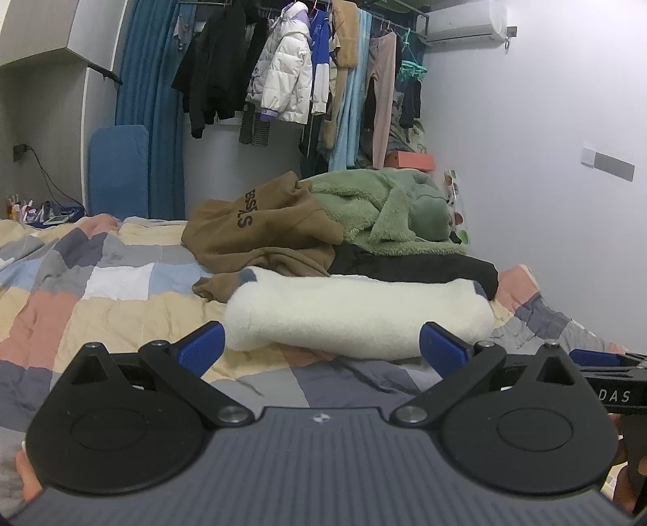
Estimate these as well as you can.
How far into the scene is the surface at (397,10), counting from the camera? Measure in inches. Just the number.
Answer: 78.4
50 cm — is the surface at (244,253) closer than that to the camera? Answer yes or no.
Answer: No.
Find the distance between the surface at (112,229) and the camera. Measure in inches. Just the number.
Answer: 34.6
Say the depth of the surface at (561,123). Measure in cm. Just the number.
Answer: 139.8
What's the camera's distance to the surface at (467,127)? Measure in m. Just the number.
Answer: 2.175
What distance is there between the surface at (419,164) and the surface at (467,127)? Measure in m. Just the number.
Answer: 0.551
